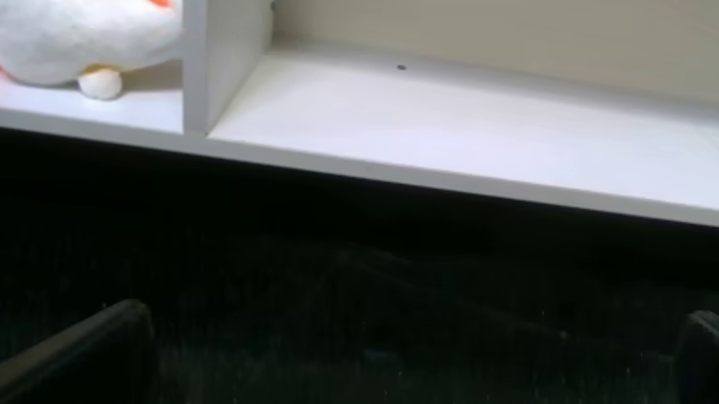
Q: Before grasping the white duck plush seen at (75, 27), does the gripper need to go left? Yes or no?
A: Yes.
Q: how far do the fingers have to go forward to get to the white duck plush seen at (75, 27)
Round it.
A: Approximately 0.22 meters.
